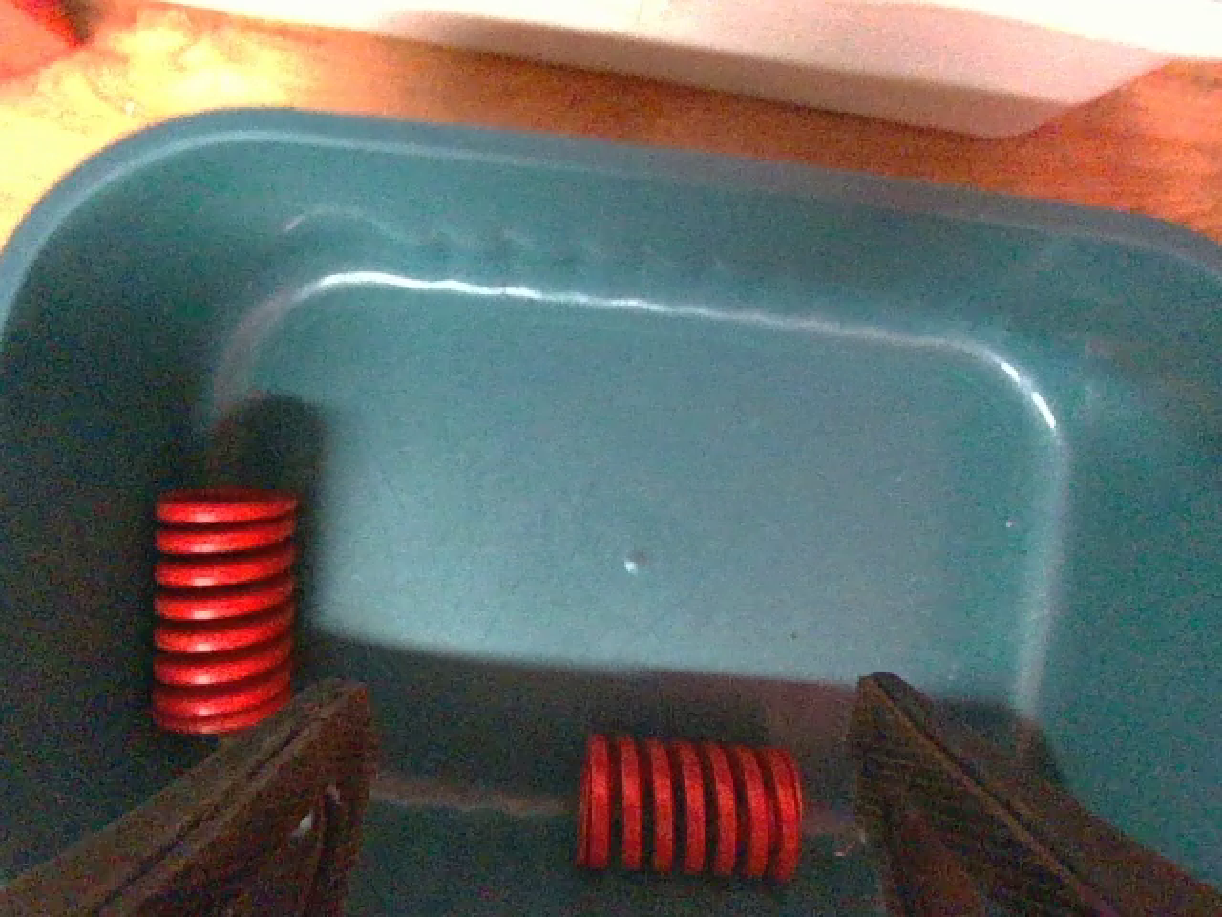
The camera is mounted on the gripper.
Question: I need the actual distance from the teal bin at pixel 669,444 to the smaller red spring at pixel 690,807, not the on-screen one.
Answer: Roughly 3.4 inches.

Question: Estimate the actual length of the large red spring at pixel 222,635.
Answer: Roughly 2.1 inches.

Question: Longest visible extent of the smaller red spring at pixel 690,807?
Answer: Roughly 2.0 inches.

